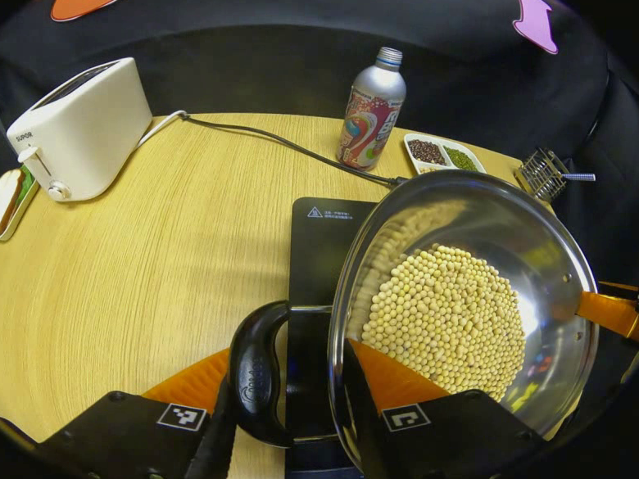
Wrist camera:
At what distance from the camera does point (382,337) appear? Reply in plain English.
Point (382,337) has a depth from the camera of 178 mm.
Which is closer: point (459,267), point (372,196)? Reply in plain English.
For point (459,267) versus point (372,196), closer to the camera is point (459,267).
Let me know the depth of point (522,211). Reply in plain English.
The z-distance from the camera to point (522,211) is 189 mm.
